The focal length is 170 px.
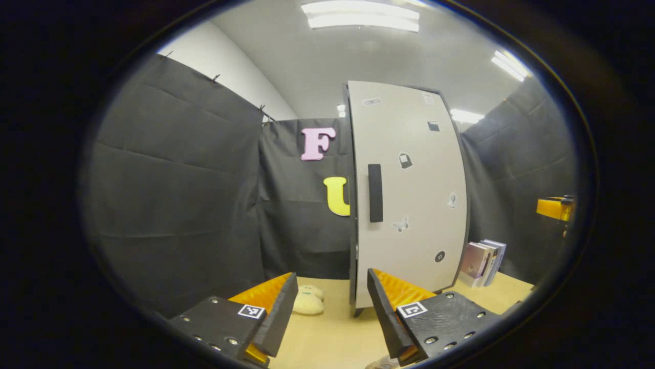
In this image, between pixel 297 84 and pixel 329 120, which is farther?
pixel 297 84

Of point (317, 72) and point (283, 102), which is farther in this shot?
point (283, 102)

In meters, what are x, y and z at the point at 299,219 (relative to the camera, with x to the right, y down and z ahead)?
(-0.189, 0.246, 1.089)

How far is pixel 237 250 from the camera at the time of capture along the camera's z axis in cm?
84.7

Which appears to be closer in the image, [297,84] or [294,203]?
[294,203]

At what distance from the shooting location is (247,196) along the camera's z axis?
1027 millimetres

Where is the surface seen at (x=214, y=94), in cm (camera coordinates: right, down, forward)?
(-73.6, -68.8, 70.7)

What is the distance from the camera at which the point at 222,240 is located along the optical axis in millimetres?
767

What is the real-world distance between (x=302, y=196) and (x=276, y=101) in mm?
1871

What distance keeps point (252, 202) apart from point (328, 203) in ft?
1.774

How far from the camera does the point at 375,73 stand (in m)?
1.568

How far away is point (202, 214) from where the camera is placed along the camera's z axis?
67.9cm

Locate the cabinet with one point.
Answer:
[409, 195]

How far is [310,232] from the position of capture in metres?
1.072

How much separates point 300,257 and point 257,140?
106.8 cm

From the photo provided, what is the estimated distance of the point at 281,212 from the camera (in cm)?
109.6

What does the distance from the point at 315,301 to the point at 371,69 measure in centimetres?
250.5

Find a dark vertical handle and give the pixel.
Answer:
(374, 193)

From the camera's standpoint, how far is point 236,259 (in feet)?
2.684
